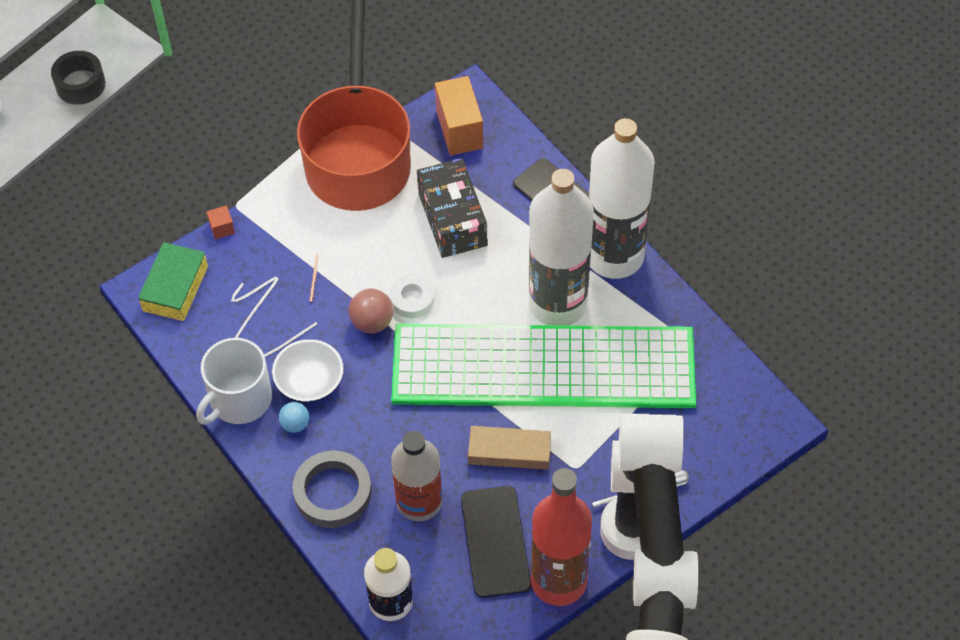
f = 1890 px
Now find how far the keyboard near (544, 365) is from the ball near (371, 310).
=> About 0.9 ft
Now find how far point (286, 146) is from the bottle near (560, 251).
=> About 4.3 ft
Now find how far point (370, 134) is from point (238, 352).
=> About 1.5 ft
